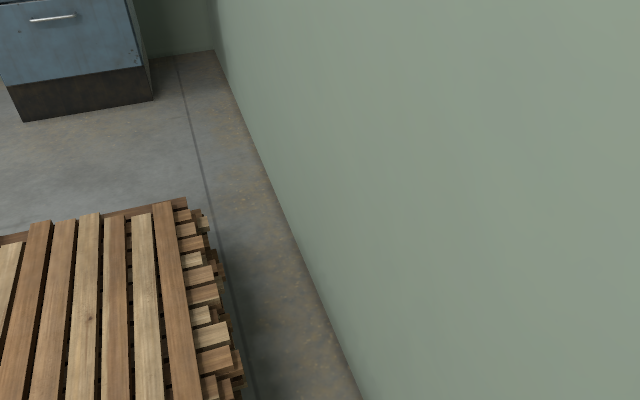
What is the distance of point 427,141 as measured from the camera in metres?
0.640

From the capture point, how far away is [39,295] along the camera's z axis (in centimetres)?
128.8

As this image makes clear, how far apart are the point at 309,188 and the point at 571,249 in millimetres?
1016

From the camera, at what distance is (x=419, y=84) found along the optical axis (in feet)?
2.053

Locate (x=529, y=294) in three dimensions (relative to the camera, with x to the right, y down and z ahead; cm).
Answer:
(21.8, 9.8, 50.0)

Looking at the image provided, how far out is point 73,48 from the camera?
8.127ft

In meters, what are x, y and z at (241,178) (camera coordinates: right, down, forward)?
(-0.356, -0.098, 2.181)

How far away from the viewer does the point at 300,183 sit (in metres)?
1.518

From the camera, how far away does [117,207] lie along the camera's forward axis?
2046mm

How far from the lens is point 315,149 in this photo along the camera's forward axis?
123.4 centimetres

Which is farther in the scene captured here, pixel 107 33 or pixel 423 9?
pixel 107 33

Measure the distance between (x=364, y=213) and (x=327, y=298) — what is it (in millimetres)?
623

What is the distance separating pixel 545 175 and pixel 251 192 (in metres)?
1.736

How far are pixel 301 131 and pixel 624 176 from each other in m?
1.038

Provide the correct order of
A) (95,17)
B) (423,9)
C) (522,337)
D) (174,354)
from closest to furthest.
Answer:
1. (522,337)
2. (423,9)
3. (174,354)
4. (95,17)

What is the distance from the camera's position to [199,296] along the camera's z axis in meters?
1.292

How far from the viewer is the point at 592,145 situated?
1.240 ft

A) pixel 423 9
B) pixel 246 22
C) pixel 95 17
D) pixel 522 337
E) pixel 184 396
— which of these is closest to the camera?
pixel 522 337

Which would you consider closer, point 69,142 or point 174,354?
point 174,354

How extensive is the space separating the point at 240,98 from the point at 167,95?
1.899 ft

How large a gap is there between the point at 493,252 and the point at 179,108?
2.453 meters

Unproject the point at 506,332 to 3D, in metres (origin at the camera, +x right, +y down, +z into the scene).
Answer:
(0.217, 0.154, 0.559)
